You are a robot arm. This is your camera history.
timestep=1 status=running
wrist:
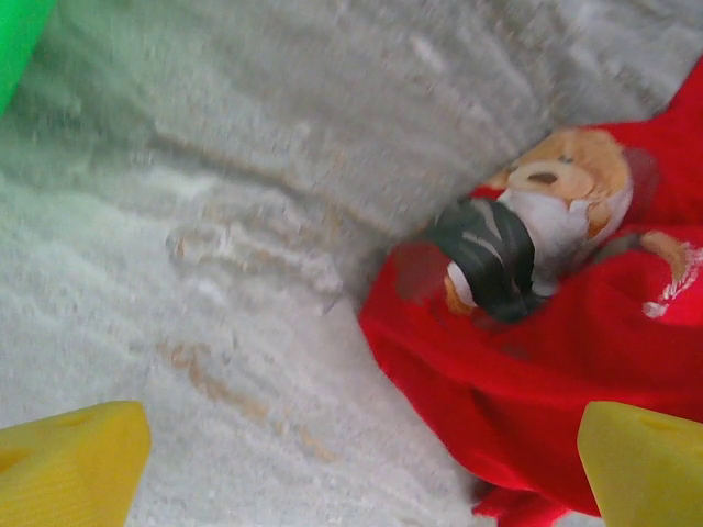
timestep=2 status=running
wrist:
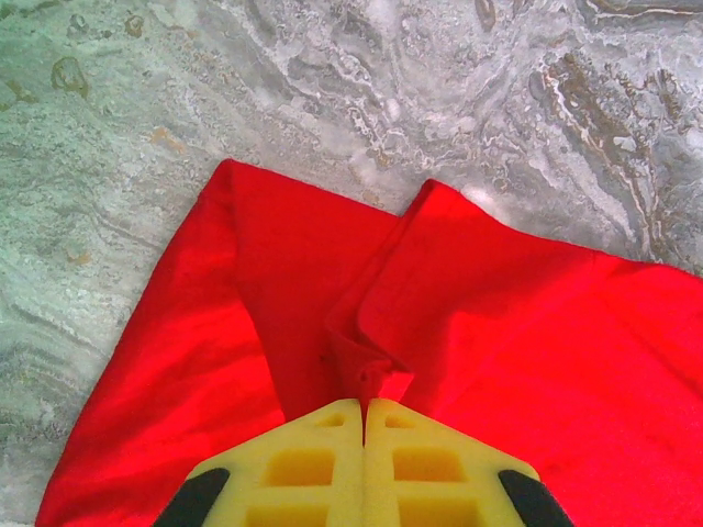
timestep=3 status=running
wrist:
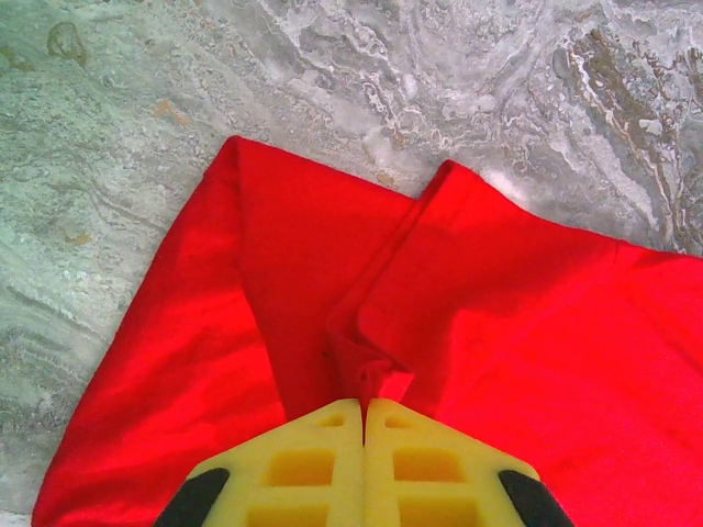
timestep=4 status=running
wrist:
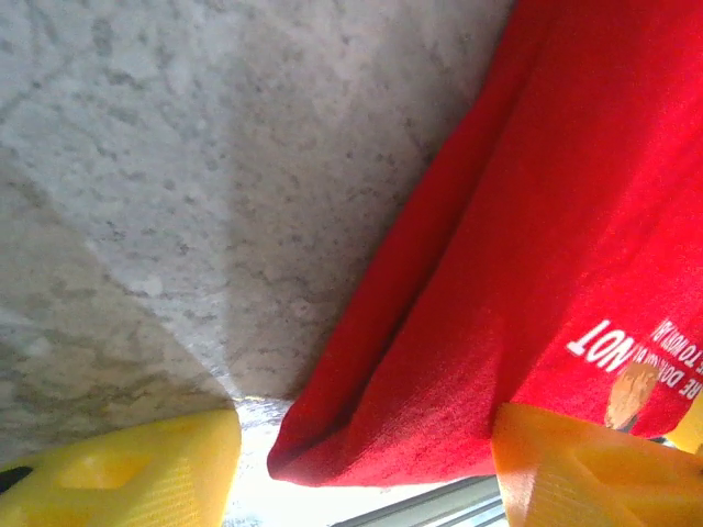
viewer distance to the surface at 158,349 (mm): 70
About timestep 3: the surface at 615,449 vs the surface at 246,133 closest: surface at 246,133
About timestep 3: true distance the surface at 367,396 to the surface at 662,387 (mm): 239
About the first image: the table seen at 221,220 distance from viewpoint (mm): 250
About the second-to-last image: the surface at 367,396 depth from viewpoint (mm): 88
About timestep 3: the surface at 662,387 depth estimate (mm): 246
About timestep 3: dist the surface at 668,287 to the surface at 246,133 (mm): 235
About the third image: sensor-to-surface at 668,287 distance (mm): 235
